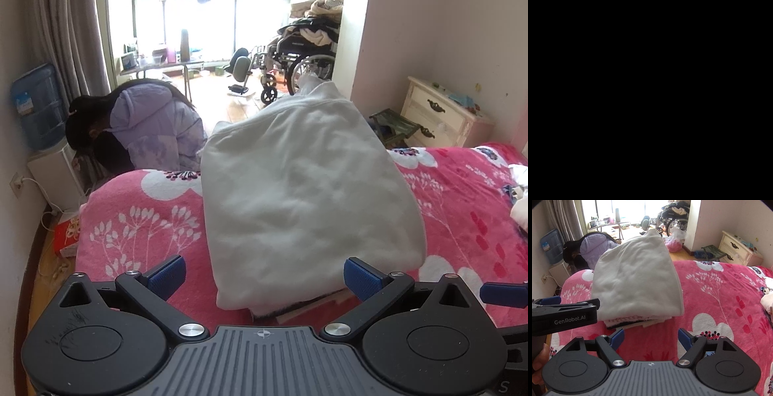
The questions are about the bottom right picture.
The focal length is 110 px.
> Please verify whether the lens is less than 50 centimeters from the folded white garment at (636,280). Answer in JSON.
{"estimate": true}
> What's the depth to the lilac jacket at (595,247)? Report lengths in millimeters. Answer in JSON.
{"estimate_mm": 695}
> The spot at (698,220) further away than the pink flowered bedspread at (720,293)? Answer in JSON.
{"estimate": true}
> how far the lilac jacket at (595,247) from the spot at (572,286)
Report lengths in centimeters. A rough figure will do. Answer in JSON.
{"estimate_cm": 48}
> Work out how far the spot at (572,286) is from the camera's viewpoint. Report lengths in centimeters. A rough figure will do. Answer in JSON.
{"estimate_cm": 38}
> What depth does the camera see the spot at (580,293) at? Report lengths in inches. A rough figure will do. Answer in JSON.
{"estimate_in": 14}
